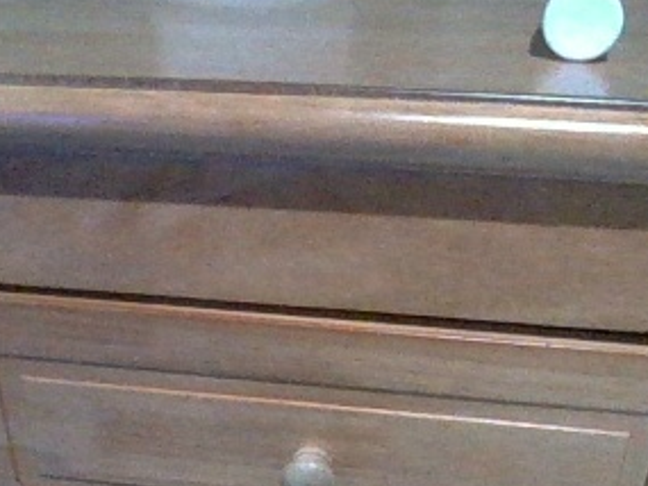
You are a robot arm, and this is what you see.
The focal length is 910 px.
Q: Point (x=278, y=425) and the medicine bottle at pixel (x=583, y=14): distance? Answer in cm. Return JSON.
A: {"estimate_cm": 21.3}
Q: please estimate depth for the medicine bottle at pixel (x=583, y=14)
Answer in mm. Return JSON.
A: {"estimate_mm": 369}
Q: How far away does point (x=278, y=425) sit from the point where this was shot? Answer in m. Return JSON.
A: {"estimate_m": 0.401}
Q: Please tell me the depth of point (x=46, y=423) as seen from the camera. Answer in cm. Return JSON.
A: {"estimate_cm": 41.7}
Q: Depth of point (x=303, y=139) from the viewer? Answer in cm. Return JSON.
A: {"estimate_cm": 32.7}
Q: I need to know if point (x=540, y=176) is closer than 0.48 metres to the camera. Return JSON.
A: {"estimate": true}
